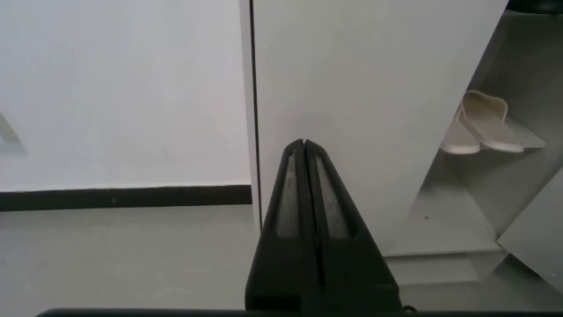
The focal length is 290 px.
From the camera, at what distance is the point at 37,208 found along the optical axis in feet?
2.123

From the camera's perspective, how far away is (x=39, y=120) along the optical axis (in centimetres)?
52.0

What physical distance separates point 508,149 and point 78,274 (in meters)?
0.737

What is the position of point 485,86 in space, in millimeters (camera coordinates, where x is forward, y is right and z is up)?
(511, 365, 133)

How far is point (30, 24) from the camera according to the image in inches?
16.64

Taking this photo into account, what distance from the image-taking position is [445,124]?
28.7 centimetres

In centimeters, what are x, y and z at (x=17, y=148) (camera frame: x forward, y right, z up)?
(55.6, -51.1, 2.5)

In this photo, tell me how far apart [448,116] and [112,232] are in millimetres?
649

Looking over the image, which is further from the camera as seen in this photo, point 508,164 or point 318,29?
point 508,164

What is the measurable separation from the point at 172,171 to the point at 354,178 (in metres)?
0.420

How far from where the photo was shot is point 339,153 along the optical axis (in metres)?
0.299

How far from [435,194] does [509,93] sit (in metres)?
0.208

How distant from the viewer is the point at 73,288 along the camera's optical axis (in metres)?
0.528

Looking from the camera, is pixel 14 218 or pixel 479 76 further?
pixel 14 218

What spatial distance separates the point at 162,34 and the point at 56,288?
0.494 metres

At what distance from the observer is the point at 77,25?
0.426 m

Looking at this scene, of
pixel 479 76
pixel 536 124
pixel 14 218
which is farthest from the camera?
pixel 14 218

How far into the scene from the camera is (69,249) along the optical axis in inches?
22.97

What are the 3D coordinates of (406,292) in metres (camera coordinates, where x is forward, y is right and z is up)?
(0.529, 0.233, -0.242)

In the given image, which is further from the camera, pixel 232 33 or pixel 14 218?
pixel 14 218

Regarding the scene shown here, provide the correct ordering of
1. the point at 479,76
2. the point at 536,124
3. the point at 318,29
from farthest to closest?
1. the point at 479,76
2. the point at 536,124
3. the point at 318,29

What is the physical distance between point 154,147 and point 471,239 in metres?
0.598

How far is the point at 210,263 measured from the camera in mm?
564
